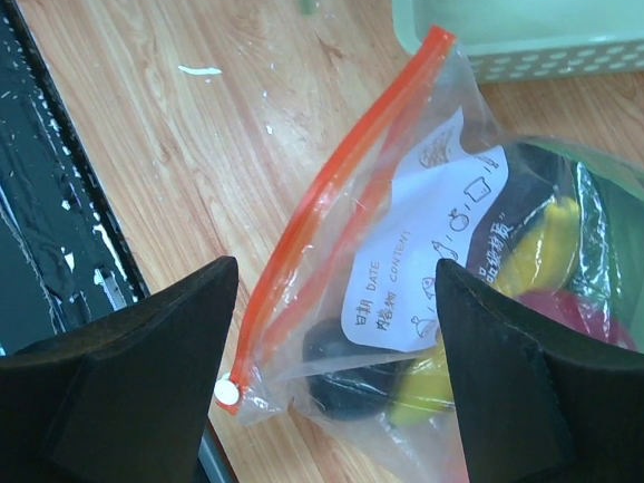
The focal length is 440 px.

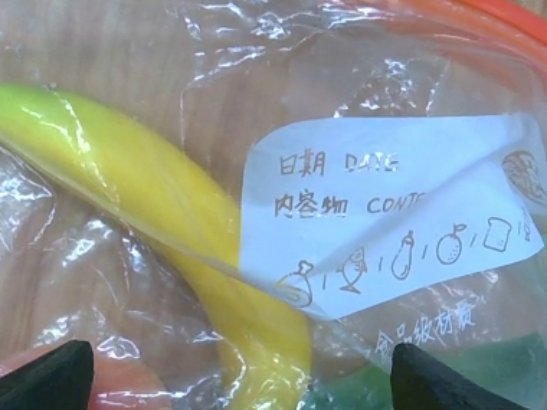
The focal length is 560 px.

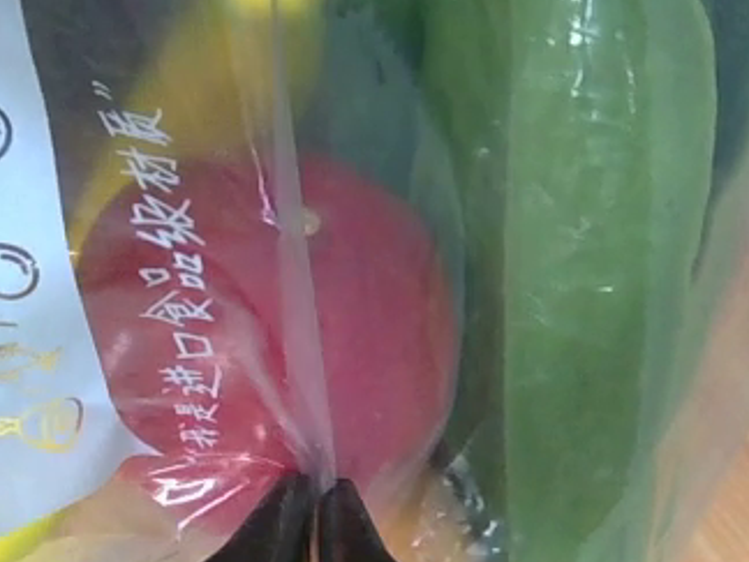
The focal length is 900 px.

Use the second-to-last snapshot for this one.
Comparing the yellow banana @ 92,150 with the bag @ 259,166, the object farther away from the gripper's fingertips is the yellow banana.
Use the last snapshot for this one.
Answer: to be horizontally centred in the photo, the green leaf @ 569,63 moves left.
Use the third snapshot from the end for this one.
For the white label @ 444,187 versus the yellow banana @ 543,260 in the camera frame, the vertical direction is up.
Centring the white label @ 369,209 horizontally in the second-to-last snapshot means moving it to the left.
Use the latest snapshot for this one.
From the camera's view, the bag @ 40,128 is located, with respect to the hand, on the left.
